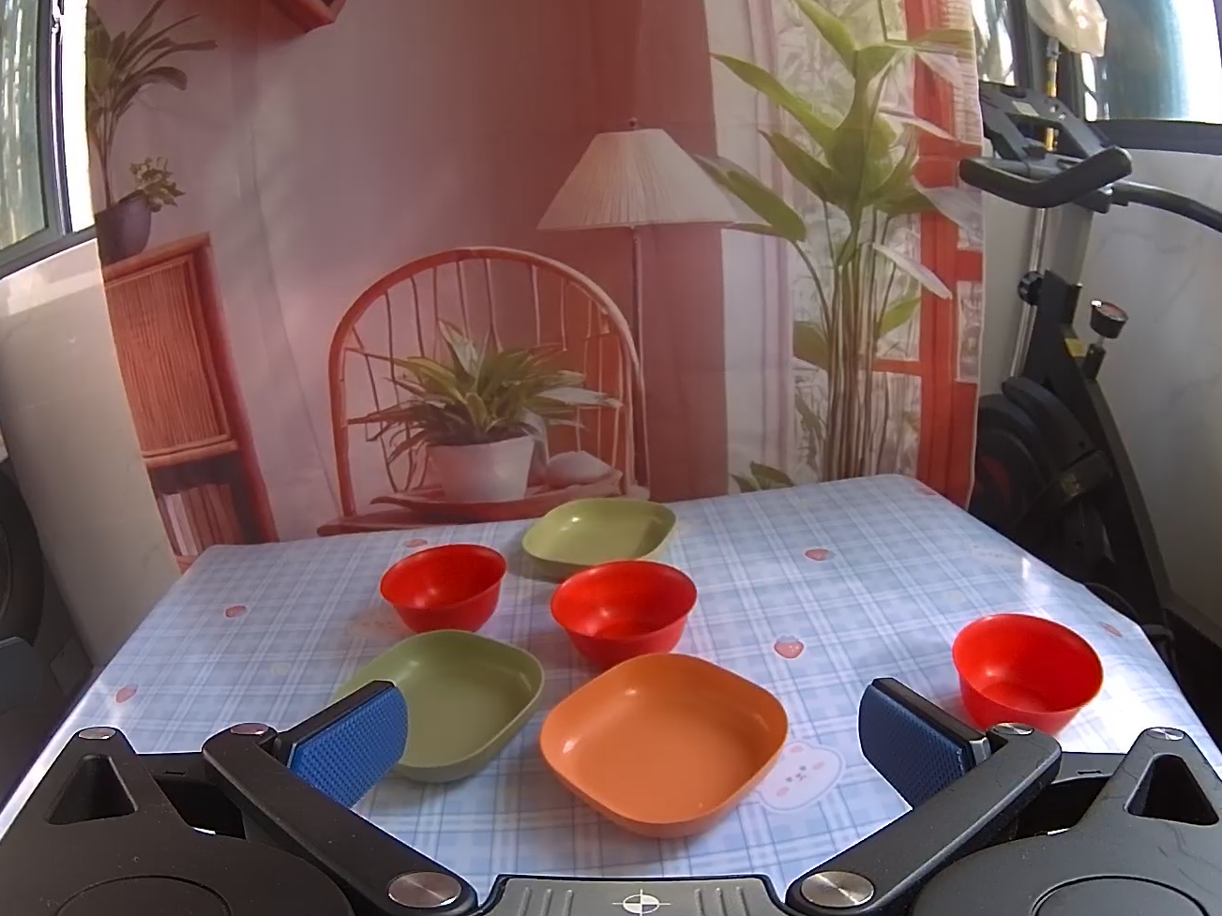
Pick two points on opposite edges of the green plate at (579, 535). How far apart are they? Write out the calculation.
Actual size ≈ 16.3 cm
Edge pixels: (523, 549), (675, 515)
Apparent size = sqrt((675 - 523)^2 + (549 - 515)^2) = 156 px
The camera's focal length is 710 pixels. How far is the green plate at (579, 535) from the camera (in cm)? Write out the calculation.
Depth = focal length * actual size / apparent size = 710 * 16.3 / 156 = 74.2 cm
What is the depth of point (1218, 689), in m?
0.59
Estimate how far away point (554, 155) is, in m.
0.75
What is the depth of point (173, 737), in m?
0.48
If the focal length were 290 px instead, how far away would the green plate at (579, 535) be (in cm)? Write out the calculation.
Depth = focal length * actual size / apparent size = 290 * 16.3 / 156 = 30.3 cm
